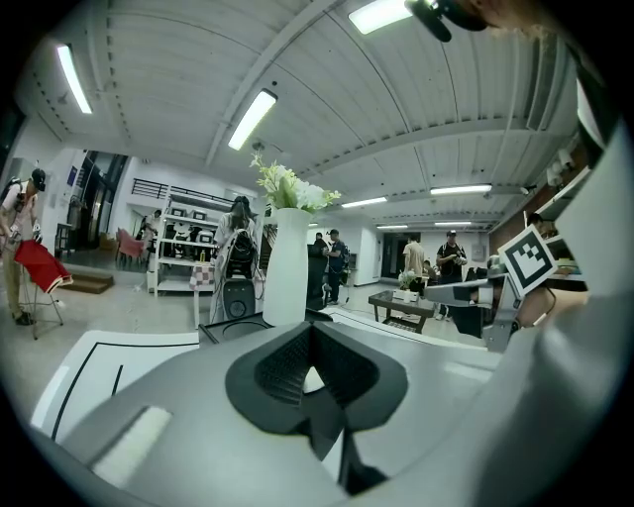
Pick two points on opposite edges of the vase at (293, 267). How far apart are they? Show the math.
Physical size ≈ 7.8 cm
Endpoints: (268, 265), (307, 269)
Size in pixels = √((307 − 268)² + (269 − 265)²) = 39 px
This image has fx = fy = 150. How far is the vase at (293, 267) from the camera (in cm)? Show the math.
Distance = focal length × physical size ÷ size in pixels = 150 × 7.8 ÷ 39 = 30.0 cm
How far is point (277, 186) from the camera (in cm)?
27.3
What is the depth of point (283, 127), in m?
1.879
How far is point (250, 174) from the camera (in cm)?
340.0
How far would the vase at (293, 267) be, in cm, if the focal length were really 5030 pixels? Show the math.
Distance = focal length × physical size ÷ size in pixels = 5030 × 7.8 ÷ 39 = 1006.0 cm
